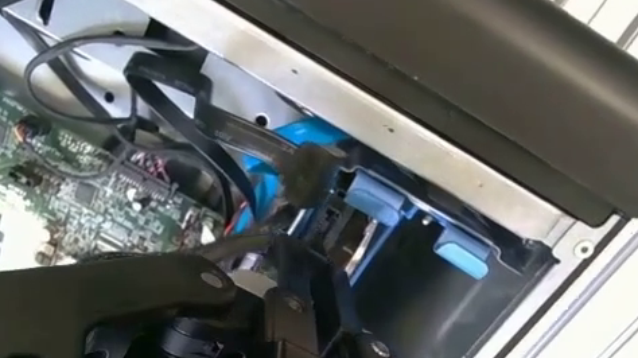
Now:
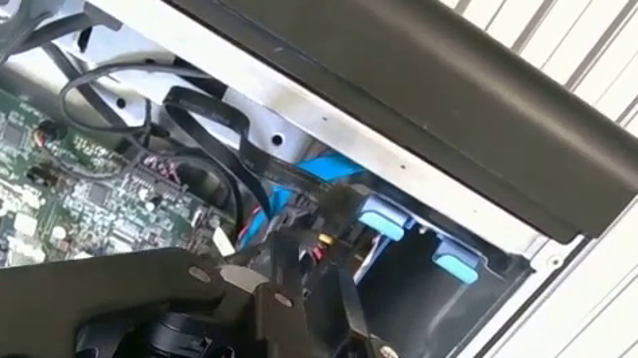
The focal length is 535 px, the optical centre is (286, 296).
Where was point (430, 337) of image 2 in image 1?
[437, 346]
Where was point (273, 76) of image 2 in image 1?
[232, 19]
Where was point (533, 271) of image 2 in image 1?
[556, 261]
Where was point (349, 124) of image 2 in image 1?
[324, 78]
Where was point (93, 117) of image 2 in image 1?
[75, 109]
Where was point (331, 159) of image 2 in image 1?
[309, 125]
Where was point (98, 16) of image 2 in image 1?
out of view
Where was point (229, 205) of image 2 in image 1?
[221, 204]
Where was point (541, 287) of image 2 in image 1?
[566, 281]
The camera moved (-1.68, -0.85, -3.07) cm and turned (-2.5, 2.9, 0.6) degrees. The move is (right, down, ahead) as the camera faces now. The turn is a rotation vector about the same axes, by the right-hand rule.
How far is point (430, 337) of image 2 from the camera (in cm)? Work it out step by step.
Same point in image 1: (437, 346)
Lens distortion: small
With the camera's turn undone = (437, 346) rotated by (2.5, -2.9, -0.6) degrees = (408, 321)
Parallax in x = 408 - 430 = -22 px
Pixels from centre = 408 - 286 = 122 px
Depth = (focal length × move right - pixels from centre × move ahead) / parallax = (535 × (-1.68) - 122 × (-3.07)) / (-22) = (-898.8 - (-374.54)) / (-22) = -524.26 / (-22) = 23.8 cm
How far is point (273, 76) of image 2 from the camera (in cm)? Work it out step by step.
Same point in image 1: (232, 19)
Lens distortion: small
With the camera's turn undone = (232, 19) rotated by (2.5, -2.9, -0.6) degrees = (200, -13)
Parallax in y = -13 - 76 = -89 px
Pixels from centre = -13 - 296 = -309 px
Depth = (focal length × move down - pixels from centre × move ahead) / parallax = (535 × (-0.85) - (-309) × (-3.07)) / (-89) = (-454.75 - 948.63) / (-89) = -1403.38 / (-89) = 15.8 cm
